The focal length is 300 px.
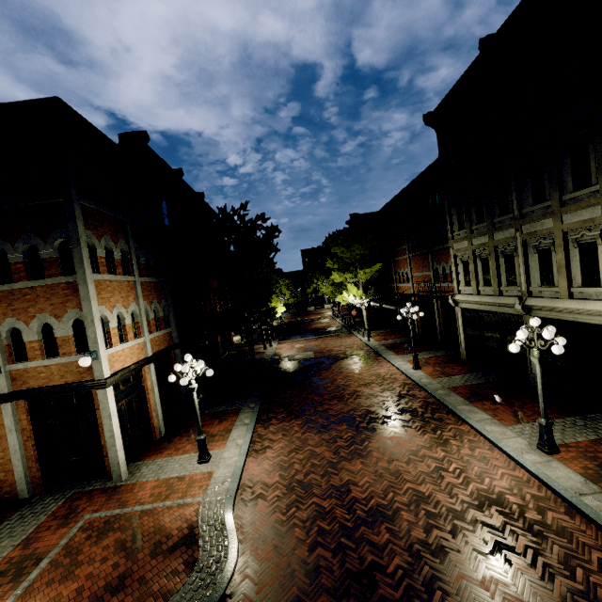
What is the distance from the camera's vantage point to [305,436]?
11.2 meters

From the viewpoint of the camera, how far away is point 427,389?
13.5m

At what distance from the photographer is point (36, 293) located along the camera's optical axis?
9.45 m

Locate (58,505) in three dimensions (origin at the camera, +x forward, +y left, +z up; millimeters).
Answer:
(8891, 7154, -6043)

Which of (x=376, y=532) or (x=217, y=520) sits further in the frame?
(x=217, y=520)

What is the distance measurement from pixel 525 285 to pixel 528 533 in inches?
350

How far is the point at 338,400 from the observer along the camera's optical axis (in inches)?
557

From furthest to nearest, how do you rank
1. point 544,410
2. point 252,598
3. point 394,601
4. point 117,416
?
point 117,416, point 544,410, point 252,598, point 394,601

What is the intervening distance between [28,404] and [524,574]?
1358 cm

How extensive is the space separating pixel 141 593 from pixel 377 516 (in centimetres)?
510

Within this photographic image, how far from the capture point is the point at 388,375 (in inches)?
651

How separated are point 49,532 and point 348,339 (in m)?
23.2

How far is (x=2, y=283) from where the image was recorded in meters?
9.58

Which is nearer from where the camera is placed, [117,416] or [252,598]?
[252,598]

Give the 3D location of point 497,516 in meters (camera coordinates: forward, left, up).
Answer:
(6.55, -4.27, -4.70)

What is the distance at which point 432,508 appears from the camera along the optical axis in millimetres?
7031

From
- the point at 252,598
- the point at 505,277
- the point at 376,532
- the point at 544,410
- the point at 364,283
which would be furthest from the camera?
the point at 364,283

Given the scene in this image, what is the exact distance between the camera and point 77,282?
367 inches

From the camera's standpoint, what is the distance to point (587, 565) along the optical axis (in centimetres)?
529

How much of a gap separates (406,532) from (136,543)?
6203 millimetres

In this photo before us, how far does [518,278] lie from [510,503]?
8.82 m

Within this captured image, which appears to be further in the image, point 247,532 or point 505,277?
point 505,277

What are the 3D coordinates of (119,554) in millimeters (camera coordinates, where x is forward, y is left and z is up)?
(6805, 4093, -5731)
